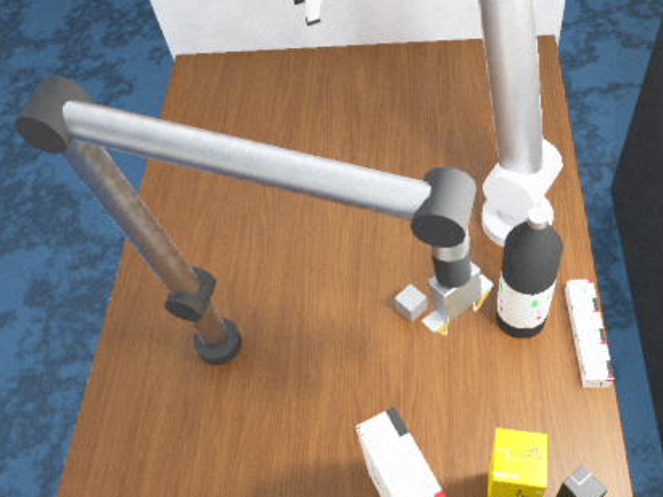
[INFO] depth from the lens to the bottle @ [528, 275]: 110 centimeters
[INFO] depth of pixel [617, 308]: 196 centimeters
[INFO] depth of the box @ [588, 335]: 122 centimeters
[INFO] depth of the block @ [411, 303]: 129 centimeters
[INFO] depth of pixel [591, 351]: 120 centimeters
